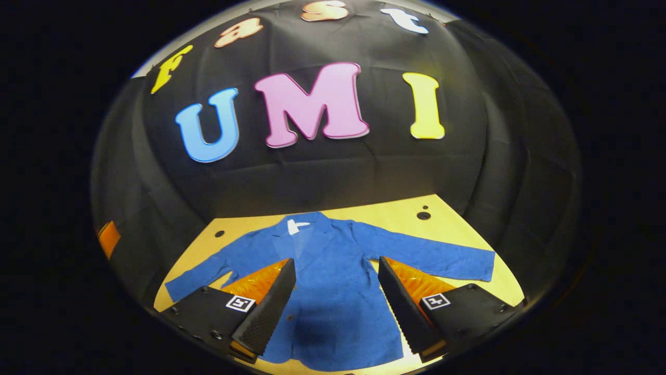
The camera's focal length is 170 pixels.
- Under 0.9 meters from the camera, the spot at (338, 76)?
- Yes
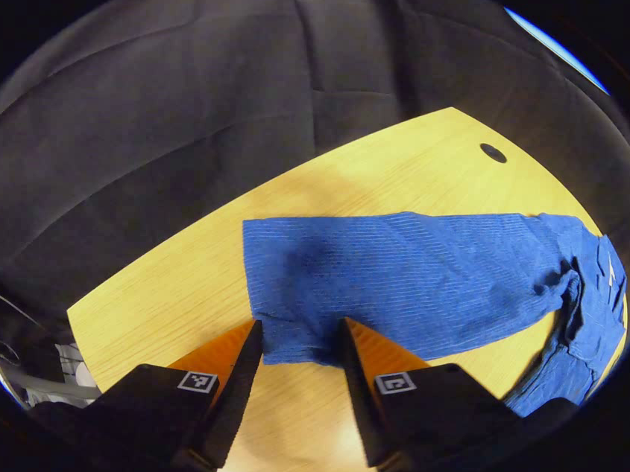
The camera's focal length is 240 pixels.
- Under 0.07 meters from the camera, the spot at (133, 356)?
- No
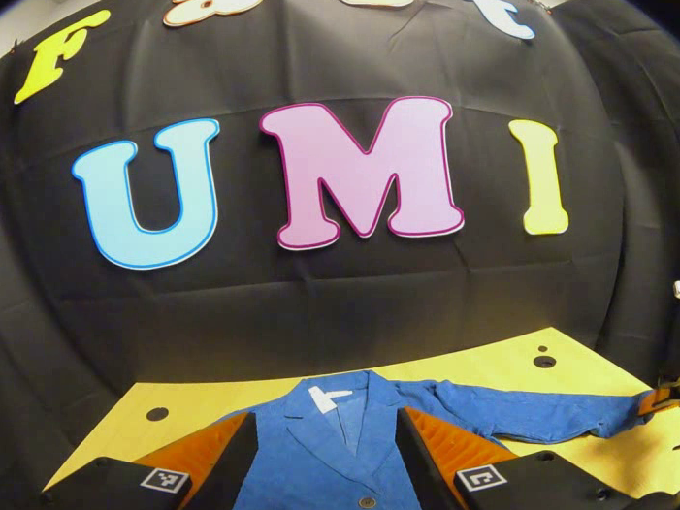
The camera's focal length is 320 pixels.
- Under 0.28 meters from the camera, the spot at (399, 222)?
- No
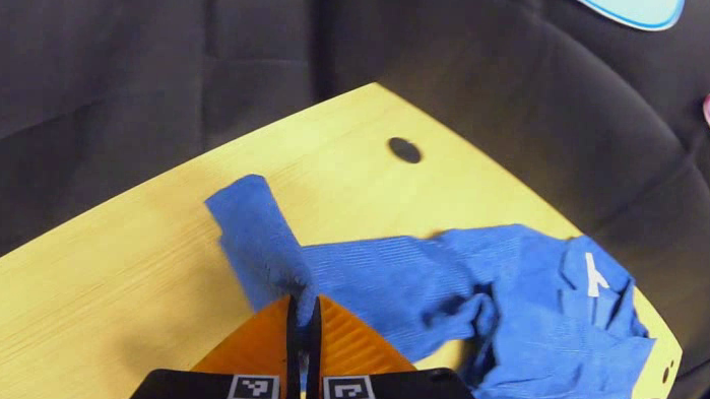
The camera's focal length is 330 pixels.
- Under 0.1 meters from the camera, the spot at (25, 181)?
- No
